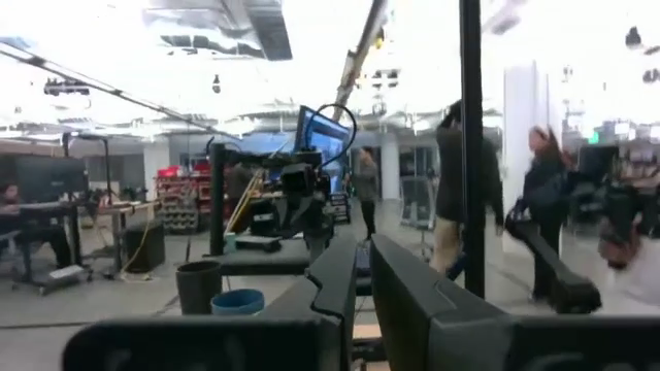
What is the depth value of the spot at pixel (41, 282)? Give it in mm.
3539 mm.
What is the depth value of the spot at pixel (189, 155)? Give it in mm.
4870 mm.
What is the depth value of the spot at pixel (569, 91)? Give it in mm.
3608 mm.
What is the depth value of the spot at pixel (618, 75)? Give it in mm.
3456 mm.
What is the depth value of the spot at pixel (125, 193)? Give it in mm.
4650 mm.
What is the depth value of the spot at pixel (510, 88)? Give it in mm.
3776 mm.
